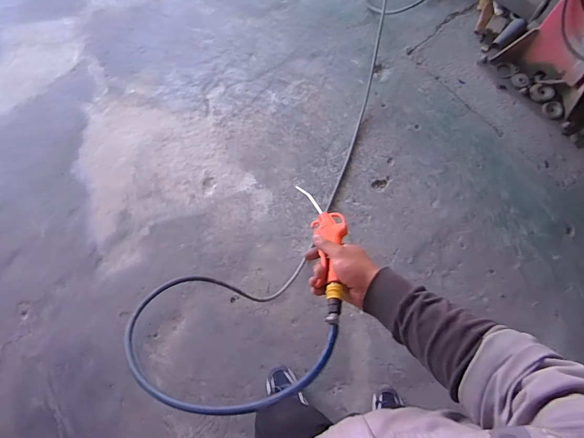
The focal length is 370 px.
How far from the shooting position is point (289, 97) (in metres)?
1.736

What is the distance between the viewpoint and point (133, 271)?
4.914ft

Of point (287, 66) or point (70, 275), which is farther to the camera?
point (287, 66)

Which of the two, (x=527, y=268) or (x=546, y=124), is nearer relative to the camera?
(x=527, y=268)

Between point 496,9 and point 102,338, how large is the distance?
2328 mm

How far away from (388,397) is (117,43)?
2003mm

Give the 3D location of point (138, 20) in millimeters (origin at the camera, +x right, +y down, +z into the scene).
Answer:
(-781, -1010, 1901)

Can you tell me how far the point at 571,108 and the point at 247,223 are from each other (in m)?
1.465

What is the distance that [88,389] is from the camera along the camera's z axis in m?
1.394

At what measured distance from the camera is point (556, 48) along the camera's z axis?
1.539 meters

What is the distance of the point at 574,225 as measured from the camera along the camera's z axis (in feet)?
4.951

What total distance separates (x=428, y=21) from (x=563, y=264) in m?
1.277

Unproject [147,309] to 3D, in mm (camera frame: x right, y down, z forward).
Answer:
(-561, 353, 1455)

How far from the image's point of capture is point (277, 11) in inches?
74.00

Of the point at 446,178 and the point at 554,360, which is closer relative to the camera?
the point at 554,360

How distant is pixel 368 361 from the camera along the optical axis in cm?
137.0

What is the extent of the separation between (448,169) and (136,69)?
5.000 ft

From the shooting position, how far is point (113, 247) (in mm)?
1550

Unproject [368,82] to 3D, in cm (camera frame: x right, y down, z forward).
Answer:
(35.5, -63.6, 173.8)

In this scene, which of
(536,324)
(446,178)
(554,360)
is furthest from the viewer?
(446,178)

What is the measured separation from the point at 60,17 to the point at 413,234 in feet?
6.614

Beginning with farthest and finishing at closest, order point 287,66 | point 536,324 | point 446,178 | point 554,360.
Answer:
point 287,66
point 446,178
point 536,324
point 554,360

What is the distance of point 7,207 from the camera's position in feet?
5.203
